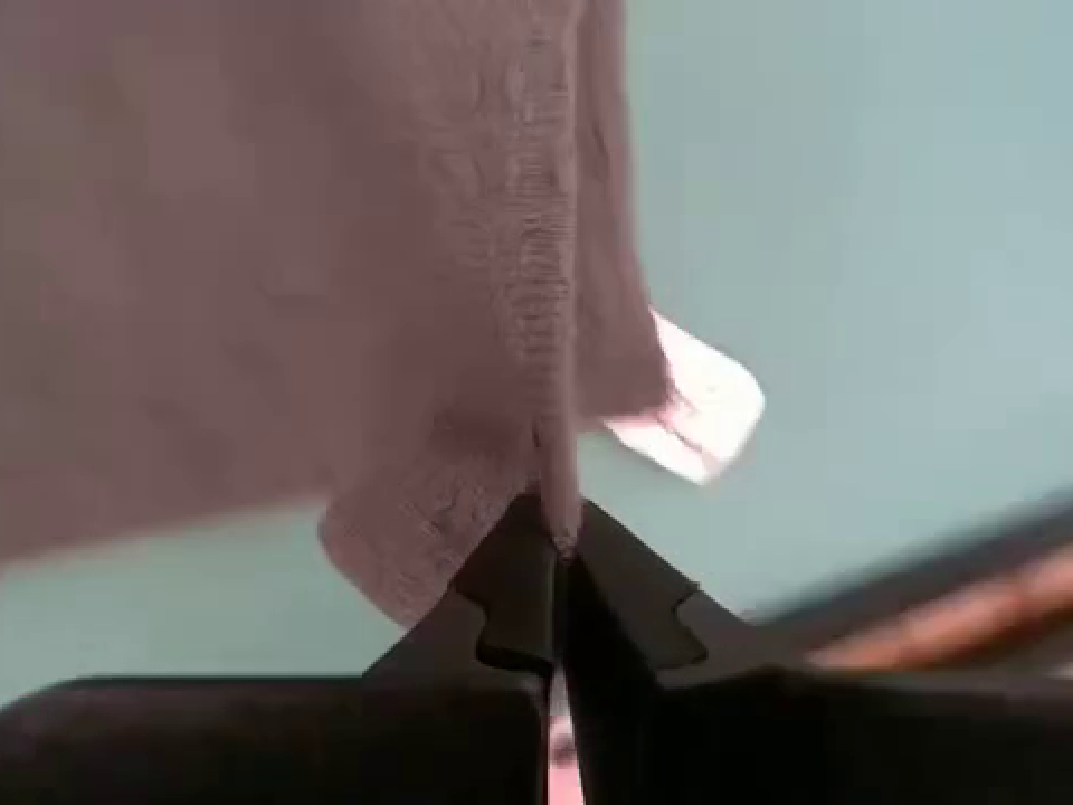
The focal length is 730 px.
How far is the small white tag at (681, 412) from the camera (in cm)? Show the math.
True size ≈ 3.2 cm
Edges: (655, 459), (716, 352)
Size in the image = √((716 − 655)² + (459 − 352)²) = 123 px
Distance from the camera = focal length × true size ÷ size in the image = 730 × 3.2 ÷ 123 = 19.0 cm
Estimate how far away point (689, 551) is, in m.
0.193
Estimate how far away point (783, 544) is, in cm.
20.3
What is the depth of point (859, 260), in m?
0.196
